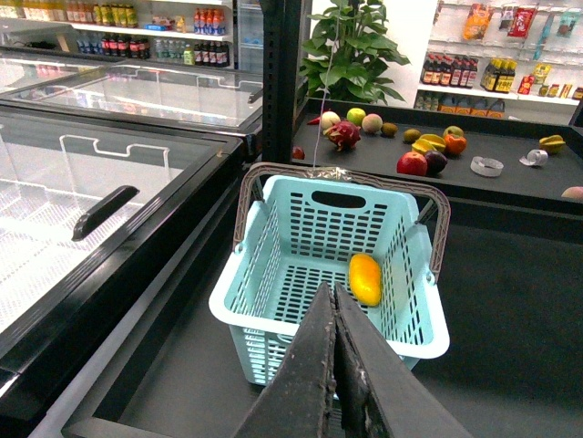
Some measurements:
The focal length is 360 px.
Locate a mango and estimate the distance from the camera (cm). -> (365, 278), 70 cm
What's the distance from my viewpoint to the spot at pixel (322, 363)? Round it. Reply in plain English. -> The spot at pixel (322, 363) is at a depth of 7 cm.
